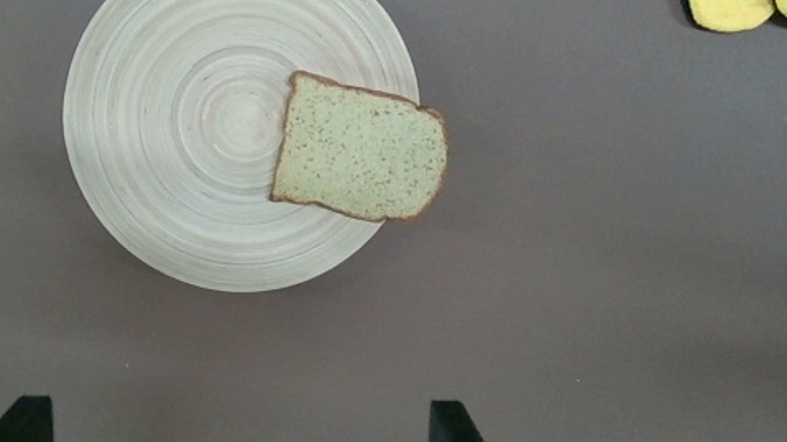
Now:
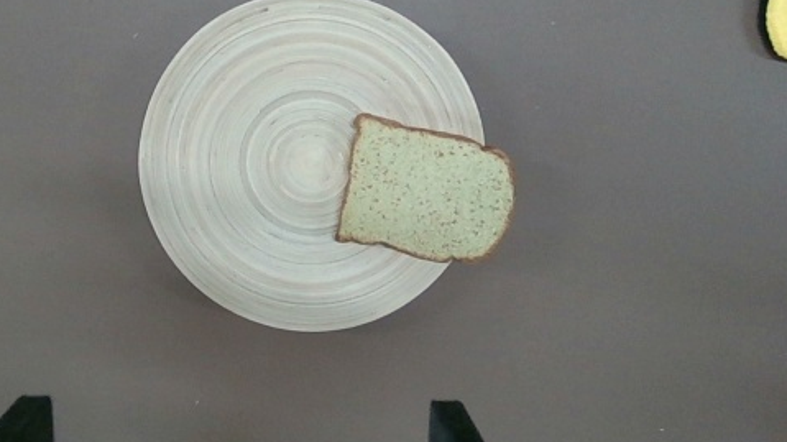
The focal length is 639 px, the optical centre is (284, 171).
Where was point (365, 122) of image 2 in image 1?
[301, 79]
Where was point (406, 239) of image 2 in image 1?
[341, 198]
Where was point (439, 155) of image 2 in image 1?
[374, 114]
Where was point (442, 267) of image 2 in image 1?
[376, 226]
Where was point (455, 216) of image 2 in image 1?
[390, 175]
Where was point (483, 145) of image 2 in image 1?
[418, 104]
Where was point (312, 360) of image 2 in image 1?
[245, 321]
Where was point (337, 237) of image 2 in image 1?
[271, 197]
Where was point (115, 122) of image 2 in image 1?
[38, 75]
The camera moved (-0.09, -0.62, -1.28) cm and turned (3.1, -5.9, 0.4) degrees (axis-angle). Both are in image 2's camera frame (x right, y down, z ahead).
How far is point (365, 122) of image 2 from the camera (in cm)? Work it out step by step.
In image 1: (301, 79)
Lens distortion: small
With the camera's turn undone = (301, 79) rotated by (-3.1, 5.9, -0.4) degrees = (366, 113)
Shift in y = 113 - 122 = -9 px, too small to triangulate
Estimated depth ≈ 55.3 cm
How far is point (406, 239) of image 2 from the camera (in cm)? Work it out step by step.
In image 1: (341, 198)
Lens distortion: small
With the camera's turn undone = (341, 198) rotated by (-3.1, 5.9, -0.4) degrees = (409, 233)
Shift in y = 233 - 239 = -6 px, too small to triangulate
Estimated depth ≈ 55.2 cm
